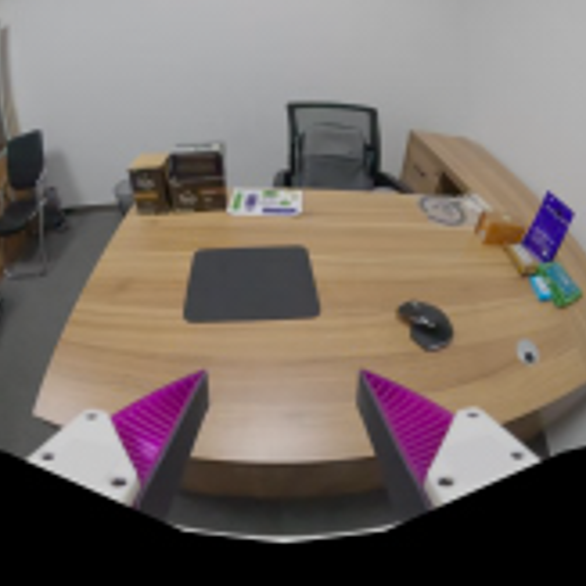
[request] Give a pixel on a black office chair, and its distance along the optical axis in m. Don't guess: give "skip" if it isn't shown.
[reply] (332, 142), 1.173 m
